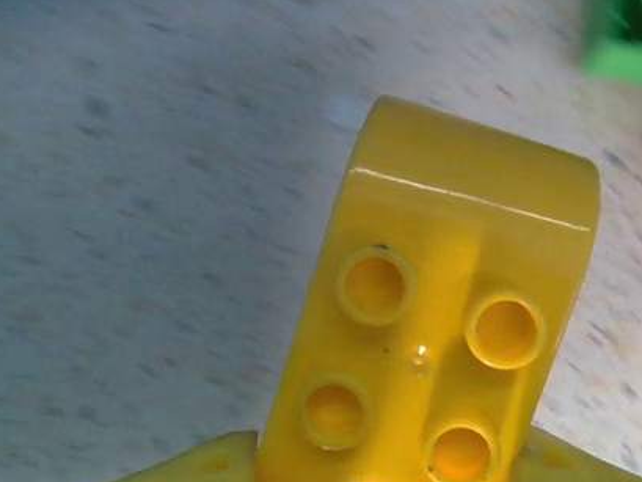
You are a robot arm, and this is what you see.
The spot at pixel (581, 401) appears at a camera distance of 15.2 centimeters.
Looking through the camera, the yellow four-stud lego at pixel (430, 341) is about 8.0 centimeters away.
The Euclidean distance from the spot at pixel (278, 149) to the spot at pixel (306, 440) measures 9.4 centimeters.
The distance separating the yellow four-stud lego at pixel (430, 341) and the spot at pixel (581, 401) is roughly 9.3 centimeters.
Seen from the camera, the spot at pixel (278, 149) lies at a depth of 16.0 centimeters.
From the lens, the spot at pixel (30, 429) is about 15.7 centimeters away.
